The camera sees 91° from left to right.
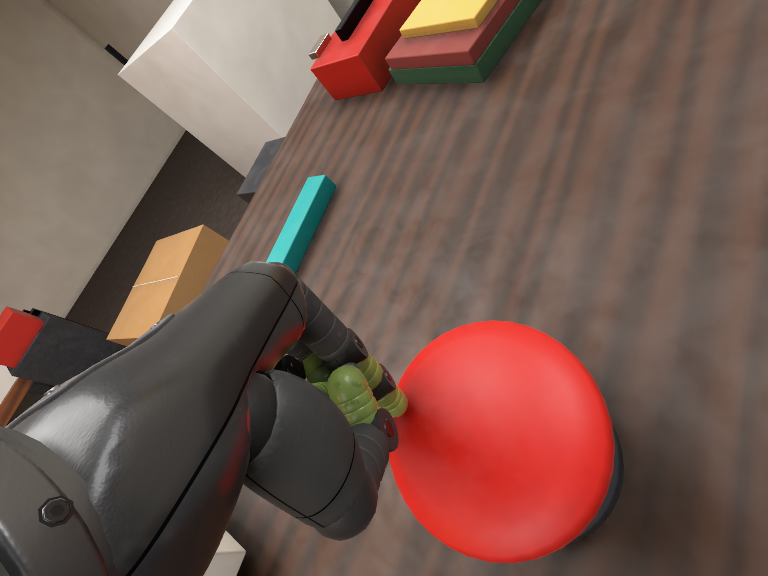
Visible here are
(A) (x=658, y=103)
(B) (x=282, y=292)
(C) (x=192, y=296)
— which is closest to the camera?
(B) (x=282, y=292)

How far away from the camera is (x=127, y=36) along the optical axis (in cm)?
343.7

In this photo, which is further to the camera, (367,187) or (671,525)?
(367,187)

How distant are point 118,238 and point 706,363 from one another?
15.495ft

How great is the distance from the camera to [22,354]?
5.551 feet

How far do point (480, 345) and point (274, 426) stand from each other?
0.393 feet

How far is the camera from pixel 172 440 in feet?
0.23

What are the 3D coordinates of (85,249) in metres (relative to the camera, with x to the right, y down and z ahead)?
(-2.950, -0.381, 3.759)

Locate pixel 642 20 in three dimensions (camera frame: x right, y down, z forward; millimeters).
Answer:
(229, -237, 337)

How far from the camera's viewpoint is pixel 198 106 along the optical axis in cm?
199.6

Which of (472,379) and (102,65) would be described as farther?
(102,65)

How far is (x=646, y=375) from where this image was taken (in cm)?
21.9

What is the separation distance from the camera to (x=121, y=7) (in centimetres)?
313.2

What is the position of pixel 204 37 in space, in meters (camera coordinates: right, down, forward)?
(-0.776, -1.083, 1.644)

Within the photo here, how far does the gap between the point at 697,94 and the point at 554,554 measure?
32.5cm

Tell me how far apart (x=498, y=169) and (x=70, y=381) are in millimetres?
349

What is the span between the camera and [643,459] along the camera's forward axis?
20.3cm

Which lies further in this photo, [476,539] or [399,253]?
[399,253]

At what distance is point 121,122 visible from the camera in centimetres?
389.0

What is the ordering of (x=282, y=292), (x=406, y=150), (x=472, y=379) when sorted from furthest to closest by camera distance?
(x=406, y=150) > (x=472, y=379) > (x=282, y=292)

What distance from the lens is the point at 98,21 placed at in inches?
133.51

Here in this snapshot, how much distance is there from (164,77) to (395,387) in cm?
228.0

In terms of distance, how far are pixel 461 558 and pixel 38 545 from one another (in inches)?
9.46
